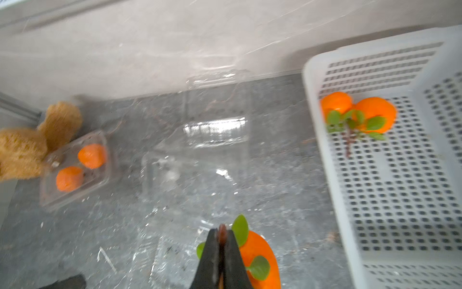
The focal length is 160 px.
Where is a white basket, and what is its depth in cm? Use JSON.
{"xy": [395, 187], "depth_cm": 28.7}
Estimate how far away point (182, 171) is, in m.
0.378
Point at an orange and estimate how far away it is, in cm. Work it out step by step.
Location: (69, 178)
Edges: (69, 166), (69, 191)
Apparent span = 191 - 166 = 25 px
Actual span ≈ 5.6 cm
Depth = focal length * actual span / apparent span = 160 * 5.6 / 25 = 35.8 cm
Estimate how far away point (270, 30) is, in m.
0.303
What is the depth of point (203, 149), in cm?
38.4
